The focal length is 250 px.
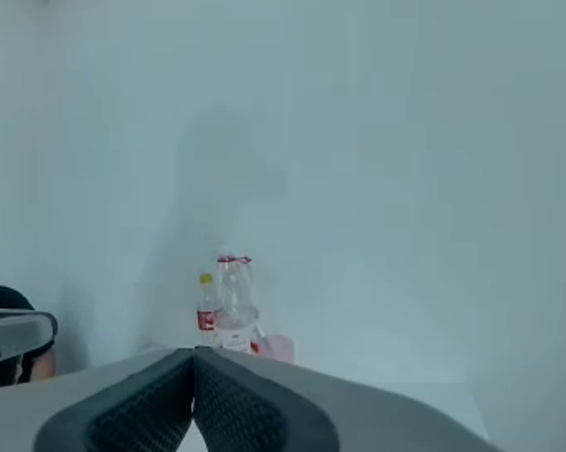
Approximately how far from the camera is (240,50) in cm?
48.8

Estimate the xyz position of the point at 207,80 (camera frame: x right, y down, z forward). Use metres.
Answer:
(-0.158, -0.344, 0.515)

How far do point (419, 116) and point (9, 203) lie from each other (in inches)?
54.85

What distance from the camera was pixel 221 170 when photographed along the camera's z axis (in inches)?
20.73

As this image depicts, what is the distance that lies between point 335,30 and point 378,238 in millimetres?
400

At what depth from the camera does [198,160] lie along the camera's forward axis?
0.54 m

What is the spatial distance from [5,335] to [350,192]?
1.650 feet

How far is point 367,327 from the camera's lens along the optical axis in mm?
475

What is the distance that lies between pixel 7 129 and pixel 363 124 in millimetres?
1374

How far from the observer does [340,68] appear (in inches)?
17.52

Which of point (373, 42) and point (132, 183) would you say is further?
point (132, 183)

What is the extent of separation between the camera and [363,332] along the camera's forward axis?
0.48 m

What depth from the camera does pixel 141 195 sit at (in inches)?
22.75

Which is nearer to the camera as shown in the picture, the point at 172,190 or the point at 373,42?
the point at 373,42

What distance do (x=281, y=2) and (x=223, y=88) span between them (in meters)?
0.23

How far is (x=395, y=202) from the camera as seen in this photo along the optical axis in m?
0.45

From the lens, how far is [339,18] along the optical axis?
16.97 inches

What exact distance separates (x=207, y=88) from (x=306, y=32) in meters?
0.25

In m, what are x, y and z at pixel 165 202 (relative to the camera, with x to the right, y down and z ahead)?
(-0.286, -0.061, 0.569)

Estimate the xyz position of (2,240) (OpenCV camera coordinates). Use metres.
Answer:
(-1.144, 0.063, 0.613)
